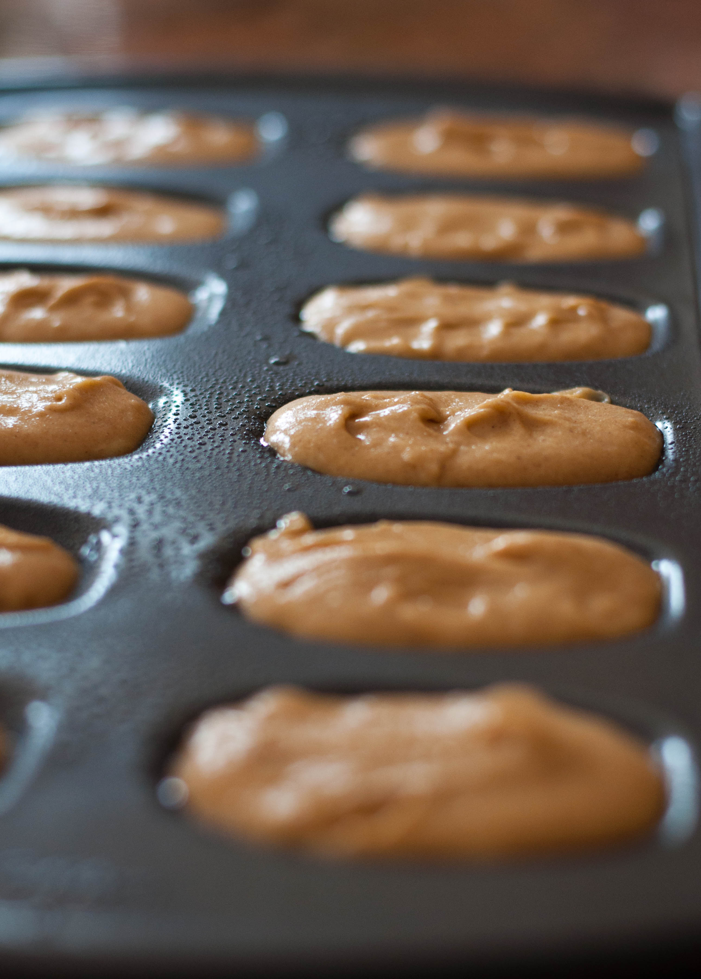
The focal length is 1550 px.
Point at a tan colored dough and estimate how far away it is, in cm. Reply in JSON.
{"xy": [417, 774], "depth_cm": 24.1}
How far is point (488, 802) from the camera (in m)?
0.24
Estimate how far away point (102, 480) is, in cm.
31.9
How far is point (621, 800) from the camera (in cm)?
23.9
